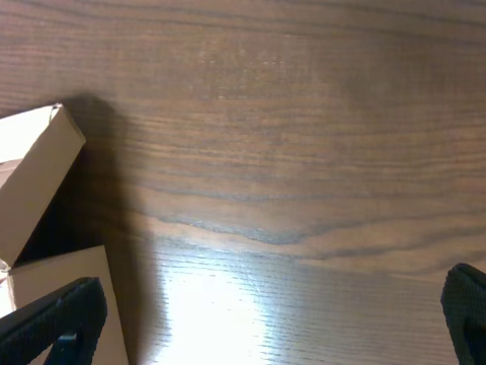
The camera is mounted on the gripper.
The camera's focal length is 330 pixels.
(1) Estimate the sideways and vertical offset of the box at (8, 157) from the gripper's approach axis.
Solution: left 24.5 cm / down 3.8 cm
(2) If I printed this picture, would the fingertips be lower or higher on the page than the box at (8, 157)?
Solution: lower
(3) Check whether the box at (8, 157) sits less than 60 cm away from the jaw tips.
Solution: yep
